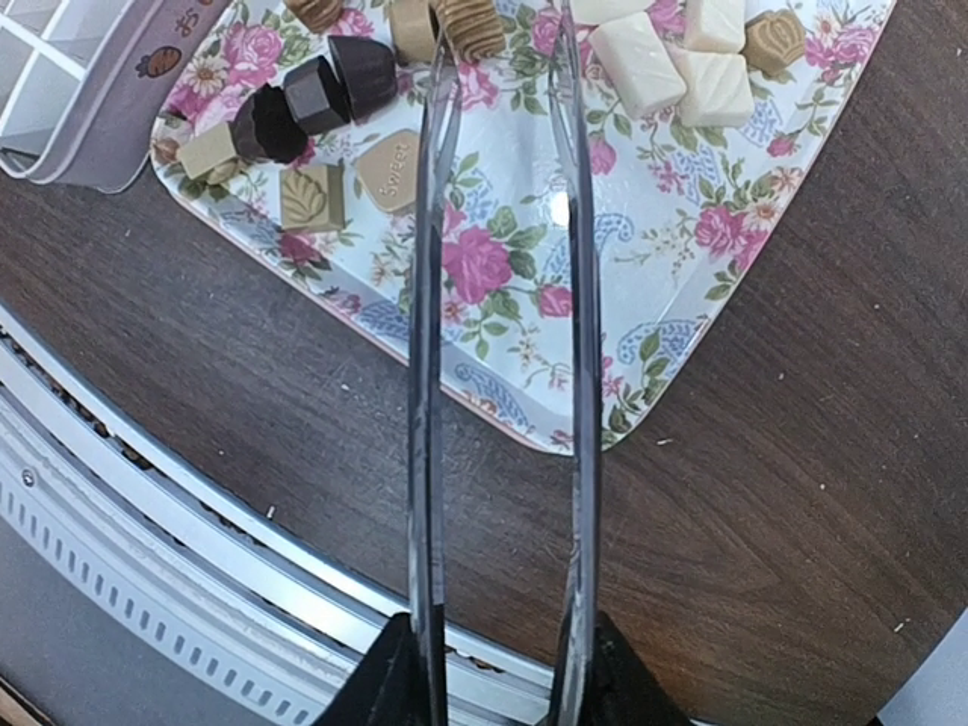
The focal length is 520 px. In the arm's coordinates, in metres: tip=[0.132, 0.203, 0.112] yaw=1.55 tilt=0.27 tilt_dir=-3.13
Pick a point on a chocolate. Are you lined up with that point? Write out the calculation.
Chocolate: at (365, 61)
Spot straight below the gripper: (500, 460)
Offset right in the image ~ -0.041 m
Offset up in the image ~ 0.140 m
Image right, in the arm's axes = (cos(yaw), sin(yaw)) = (cos(1.55), sin(1.55)) = (0.021, 1.000)
Image up, in the arm's axes = (-sin(yaw), cos(yaw)) = (-1.000, 0.021)
Move = offset right * image right + offset up * image up = -0.041 * (0.021, 1.000) + 0.140 * (-1.000, 0.021) = (-0.141, -0.038) m
New position = tip + move = (0.132, 0.203) + (-0.141, -0.038) = (-0.009, 0.165) m
Distance to move = sqrt((-0.141)**2 + (-0.038)**2) = 0.146 m
Lined up (within 0.02 m)? 0.146 >= 0.02, so no
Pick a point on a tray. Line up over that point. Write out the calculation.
Tray: at (690, 200)
Spot straight below the gripper: (500, 460)
Offset right in the image ~ 0.070 m
Offset up in the image ~ 0.098 m
Image right, in the arm's axes = (cos(yaw), sin(yaw)) = (cos(1.55), sin(1.55)) = (0.021, 1.000)
Image up, in the arm's axes = (-sin(yaw), cos(yaw)) = (-1.000, 0.021)
Move = offset right * image right + offset up * image up = 0.070 * (0.021, 1.000) + 0.098 * (-1.000, 0.021) = (-0.097, 0.072) m
New position = tip + move = (0.132, 0.203) + (-0.097, 0.072) = (0.035, 0.275) m
Distance to move = sqrt((-0.097)**2 + 0.072**2) = 0.121 m
Lined up to begin with (within 0.02 m)? 0.121 >= 0.02, so no
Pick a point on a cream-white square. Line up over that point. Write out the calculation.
Cream-white square: at (626, 44)
Spot straight below the gripper: (500, 460)
Offset right in the image ~ 0.045 m
Offset up in the image ~ 0.151 m
Image right, in the arm's axes = (cos(yaw), sin(yaw)) = (cos(1.55), sin(1.55)) = (0.021, 1.000)
Image up, in the arm's axes = (-sin(yaw), cos(yaw)) = (-1.000, 0.021)
Move = offset right * image right + offset up * image up = 0.045 * (0.021, 1.000) + 0.151 * (-1.000, 0.021) = (-0.150, 0.048) m
New position = tip + move = (0.132, 0.203) + (-0.150, 0.048) = (-0.018, 0.251) m
Distance to move = sqrt((-0.150)**2 + 0.048**2) = 0.157 m
Lined up to begin with (within 0.02 m)? 0.157 >= 0.02, so no
